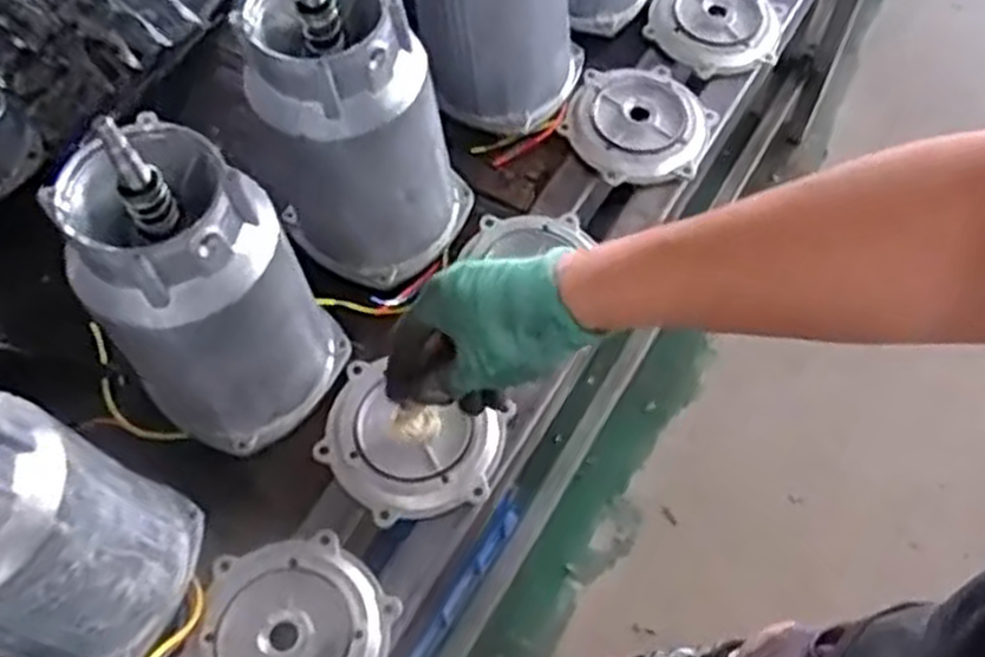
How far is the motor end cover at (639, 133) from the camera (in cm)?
79.7
